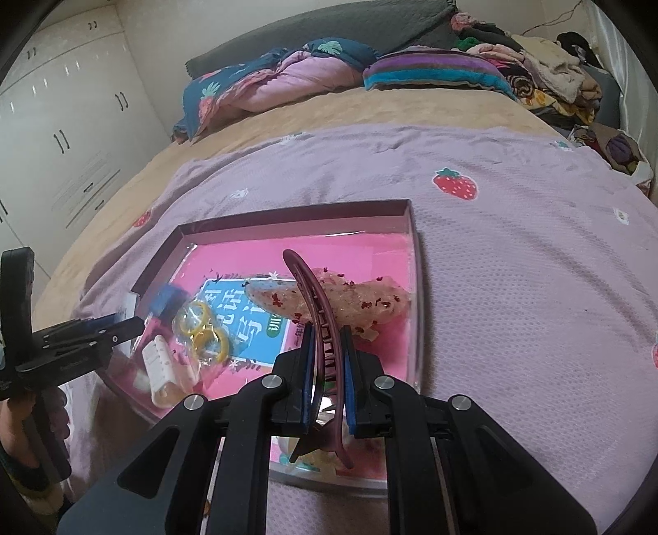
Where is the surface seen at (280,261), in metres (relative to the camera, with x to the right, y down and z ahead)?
(-0.048, -0.009, 0.257)

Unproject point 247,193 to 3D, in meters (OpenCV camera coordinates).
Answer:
(-0.123, -0.119, 0.366)

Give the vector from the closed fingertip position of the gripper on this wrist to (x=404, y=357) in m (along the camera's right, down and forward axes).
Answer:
(0.052, 0.023, 0.031)

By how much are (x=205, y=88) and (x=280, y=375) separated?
135.5 cm

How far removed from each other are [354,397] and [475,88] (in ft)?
3.63

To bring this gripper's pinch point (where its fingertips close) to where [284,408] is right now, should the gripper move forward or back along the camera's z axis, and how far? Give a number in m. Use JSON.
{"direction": "back", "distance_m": 0.061}

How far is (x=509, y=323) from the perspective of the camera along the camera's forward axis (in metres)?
0.15

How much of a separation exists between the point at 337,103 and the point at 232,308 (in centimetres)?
81.1

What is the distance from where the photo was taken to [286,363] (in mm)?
89

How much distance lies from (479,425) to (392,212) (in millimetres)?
207

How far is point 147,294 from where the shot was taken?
25.8 cm

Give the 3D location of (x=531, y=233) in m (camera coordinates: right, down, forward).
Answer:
(0.204, -0.036, 0.188)

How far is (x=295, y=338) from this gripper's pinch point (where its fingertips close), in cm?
6.8

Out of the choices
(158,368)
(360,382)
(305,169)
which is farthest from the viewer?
(305,169)

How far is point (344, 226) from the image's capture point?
0.25 m

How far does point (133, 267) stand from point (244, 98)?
0.99 metres

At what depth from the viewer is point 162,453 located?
0.04 m

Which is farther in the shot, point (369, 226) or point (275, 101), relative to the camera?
point (275, 101)

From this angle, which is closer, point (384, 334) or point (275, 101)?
point (384, 334)

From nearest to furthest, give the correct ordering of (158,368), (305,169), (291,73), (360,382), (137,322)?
(360,382) → (158,368) → (137,322) → (305,169) → (291,73)

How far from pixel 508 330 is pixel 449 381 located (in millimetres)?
59

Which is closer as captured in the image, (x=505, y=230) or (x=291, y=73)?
(x=505, y=230)

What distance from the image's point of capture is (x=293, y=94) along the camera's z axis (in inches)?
36.66

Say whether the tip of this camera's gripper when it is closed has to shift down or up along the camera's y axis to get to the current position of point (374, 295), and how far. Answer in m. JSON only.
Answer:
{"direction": "up", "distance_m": 0.021}

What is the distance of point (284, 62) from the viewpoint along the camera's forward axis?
2.928ft

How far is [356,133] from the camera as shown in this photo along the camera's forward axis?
437 mm

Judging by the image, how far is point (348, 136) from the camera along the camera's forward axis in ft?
1.41
